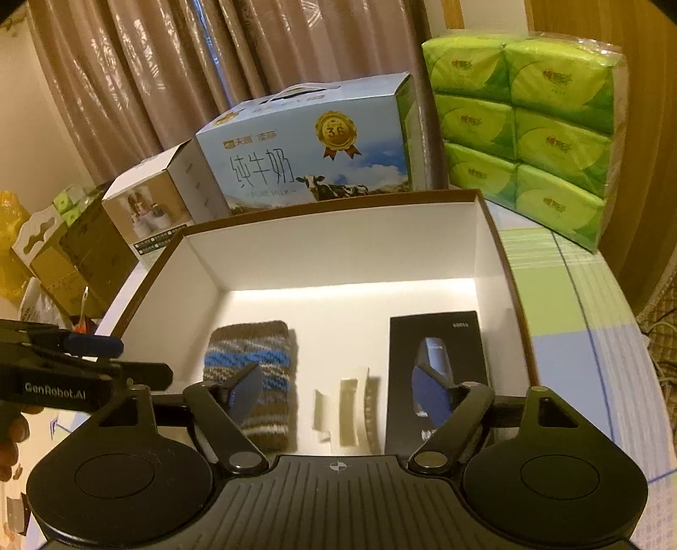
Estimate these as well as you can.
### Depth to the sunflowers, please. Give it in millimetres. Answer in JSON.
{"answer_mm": null}

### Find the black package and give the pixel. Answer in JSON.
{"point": [436, 351]}

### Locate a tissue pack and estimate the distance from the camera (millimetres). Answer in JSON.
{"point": [529, 131], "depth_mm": 295}

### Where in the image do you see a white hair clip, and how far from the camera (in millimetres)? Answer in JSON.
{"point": [351, 413], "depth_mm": 246}

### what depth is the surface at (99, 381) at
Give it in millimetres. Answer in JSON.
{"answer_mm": 124}

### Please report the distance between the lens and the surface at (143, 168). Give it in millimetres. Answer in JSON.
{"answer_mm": 388}

